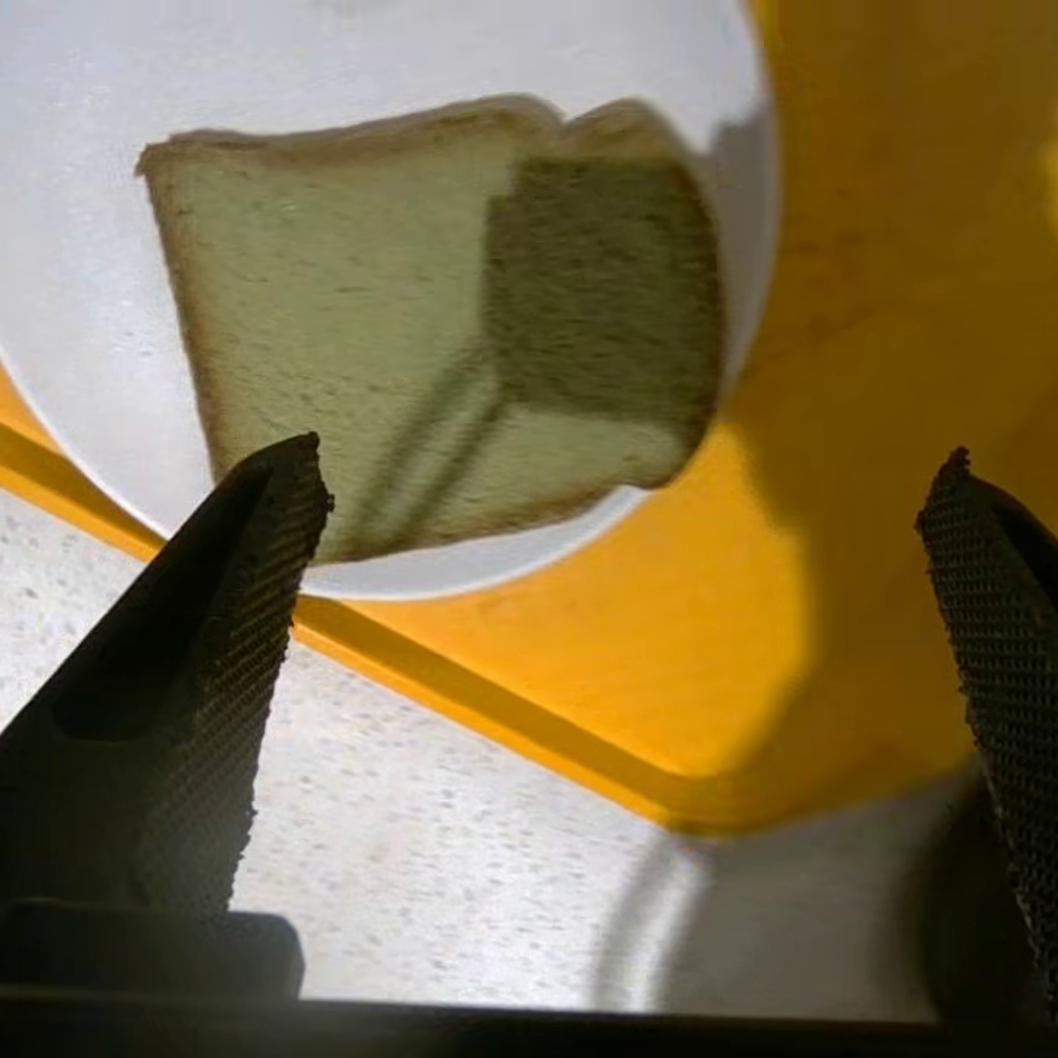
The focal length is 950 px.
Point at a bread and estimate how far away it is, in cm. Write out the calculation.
Position in the image: (447, 262)
Edge pixels: (191, 362), (715, 263)
Apparent span = √((715 − 191)² + (362 − 263)²) = 533 px
Real span ≈ 13.5 cm
Depth = focal length × real span ÷ apparent span = 950 × 13.5 ÷ 533 = 24.1 cm
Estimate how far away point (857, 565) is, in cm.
27.9
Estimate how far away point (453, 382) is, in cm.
24.2
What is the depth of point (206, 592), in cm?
9.6
